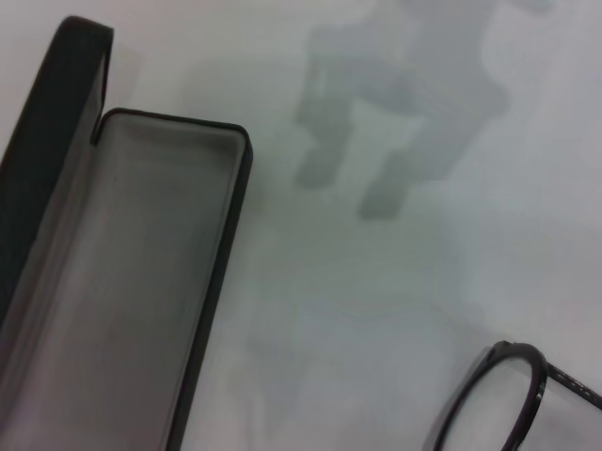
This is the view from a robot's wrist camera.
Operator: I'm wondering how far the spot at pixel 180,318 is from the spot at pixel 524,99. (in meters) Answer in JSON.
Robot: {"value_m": 0.171}
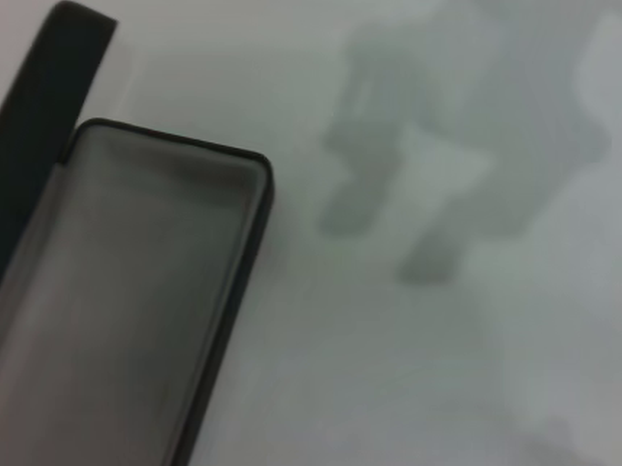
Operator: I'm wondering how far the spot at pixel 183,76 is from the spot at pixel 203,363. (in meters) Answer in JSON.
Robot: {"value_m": 0.104}
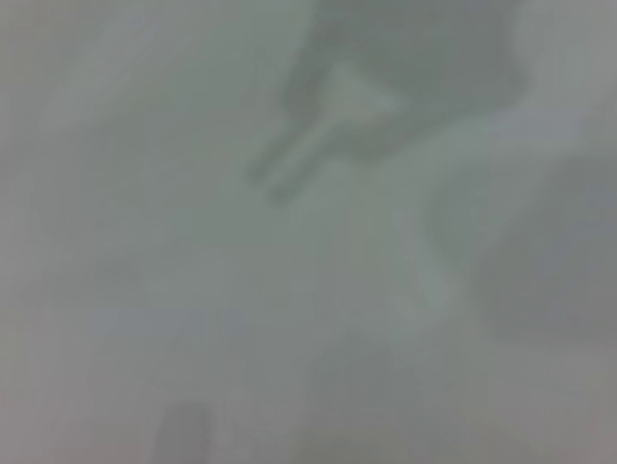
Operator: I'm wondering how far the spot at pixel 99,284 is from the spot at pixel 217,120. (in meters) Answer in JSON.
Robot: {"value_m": 0.071}
